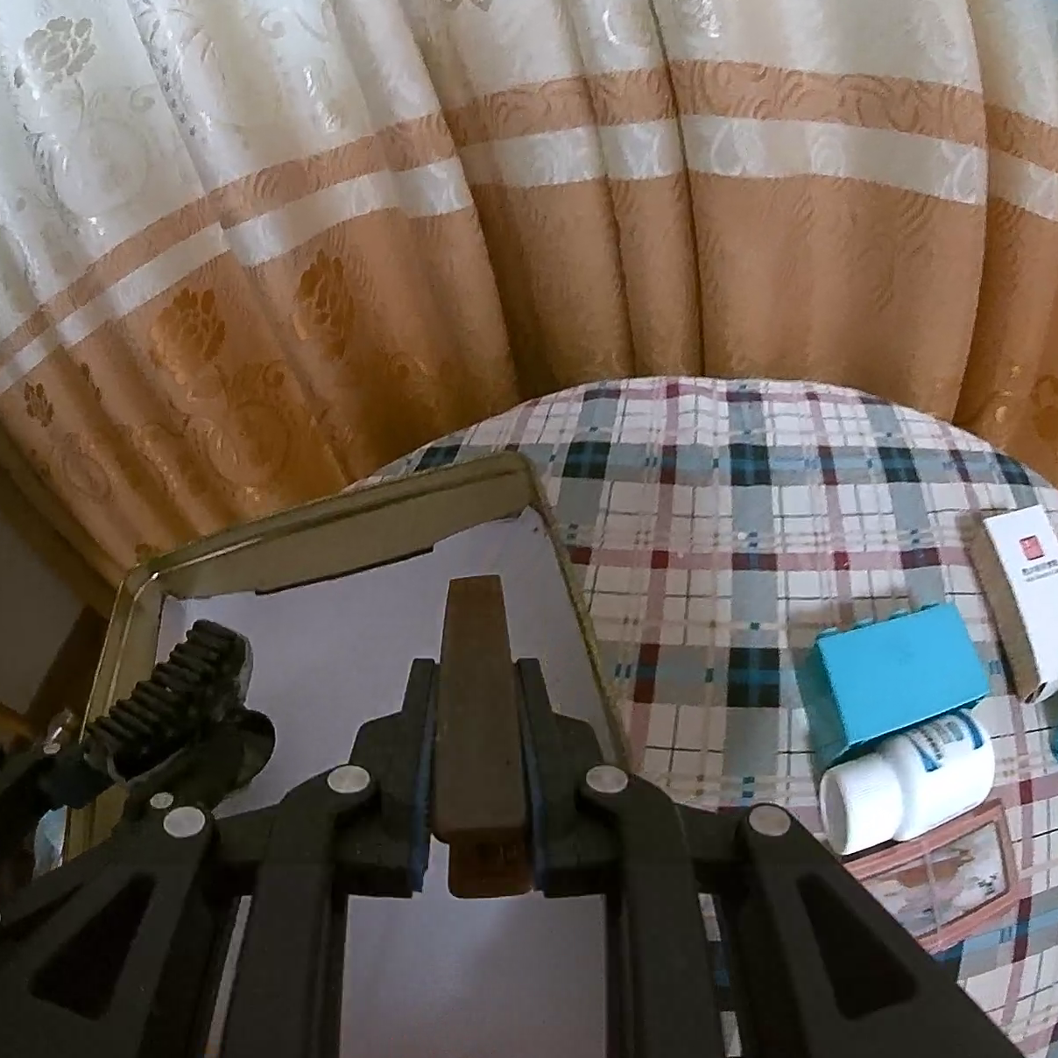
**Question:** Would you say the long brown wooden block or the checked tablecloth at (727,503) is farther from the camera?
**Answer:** The checked tablecloth sits farther back.

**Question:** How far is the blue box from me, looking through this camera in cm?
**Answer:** Approximately 12.7 centimeters.

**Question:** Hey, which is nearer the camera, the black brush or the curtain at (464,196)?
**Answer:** The black brush sits closer.

